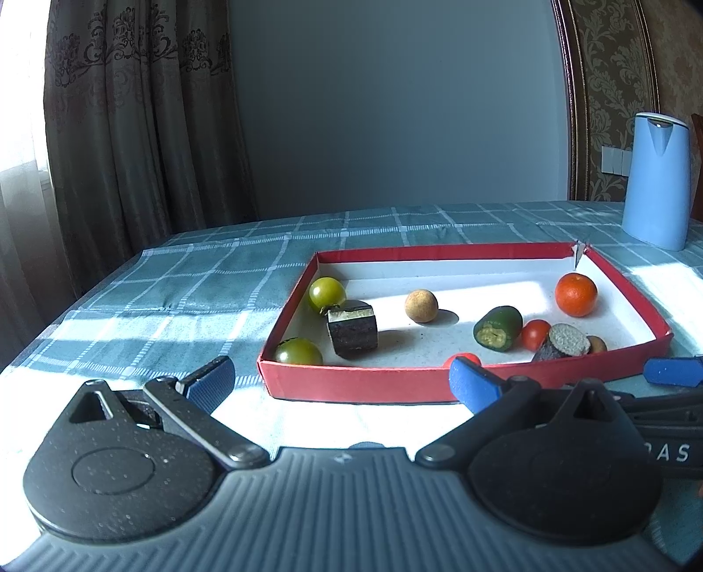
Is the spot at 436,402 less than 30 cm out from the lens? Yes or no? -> Yes.
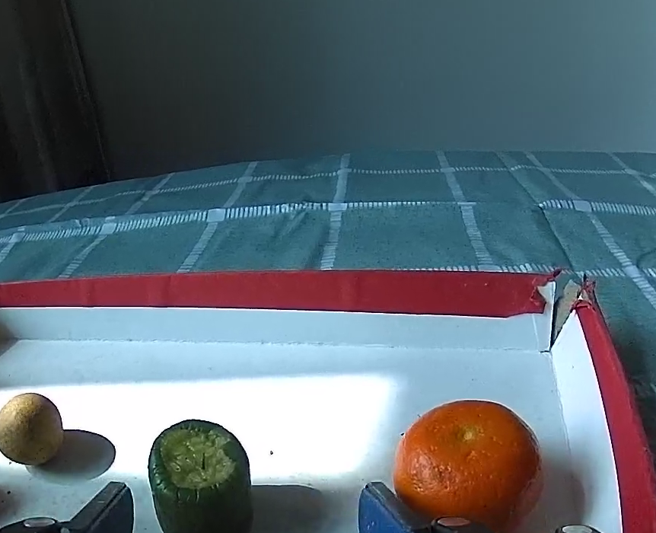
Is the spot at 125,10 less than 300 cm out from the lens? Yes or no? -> Yes.
